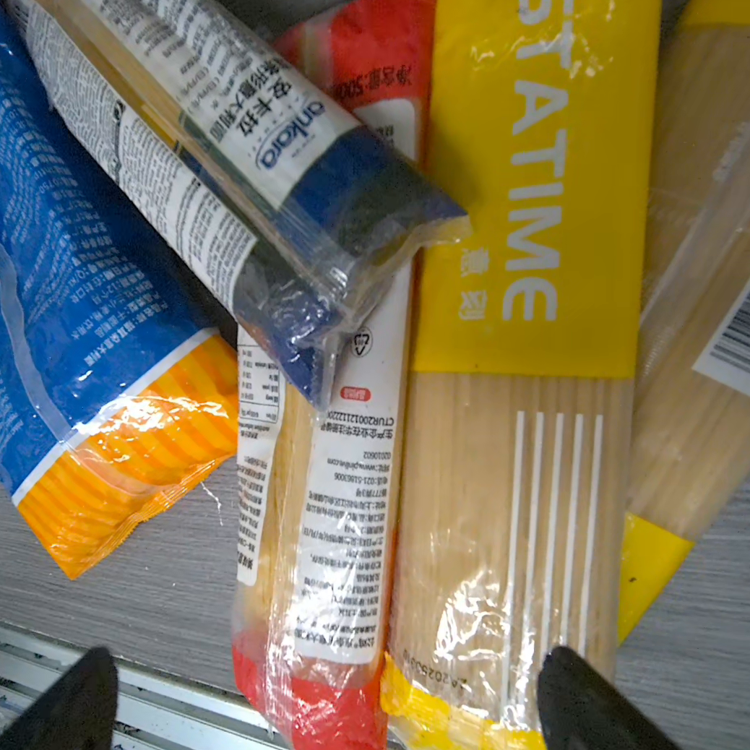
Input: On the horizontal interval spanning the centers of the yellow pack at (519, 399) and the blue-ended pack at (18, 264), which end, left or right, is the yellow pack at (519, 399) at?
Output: Right
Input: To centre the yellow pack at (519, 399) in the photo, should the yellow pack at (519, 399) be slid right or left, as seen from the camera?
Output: Left
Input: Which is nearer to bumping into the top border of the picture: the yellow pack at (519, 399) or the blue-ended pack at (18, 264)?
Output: The blue-ended pack
